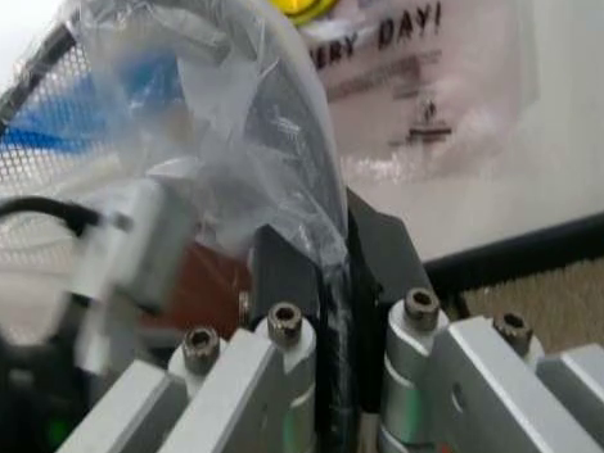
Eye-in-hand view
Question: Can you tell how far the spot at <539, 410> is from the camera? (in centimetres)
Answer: around 6.5 cm

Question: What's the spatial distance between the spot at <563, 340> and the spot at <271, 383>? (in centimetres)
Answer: around 48.7 cm

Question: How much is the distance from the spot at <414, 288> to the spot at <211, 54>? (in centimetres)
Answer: around 7.6 cm

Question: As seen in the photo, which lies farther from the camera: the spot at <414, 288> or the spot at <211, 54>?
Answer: the spot at <211, 54>

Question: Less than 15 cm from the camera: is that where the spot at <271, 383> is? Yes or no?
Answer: yes

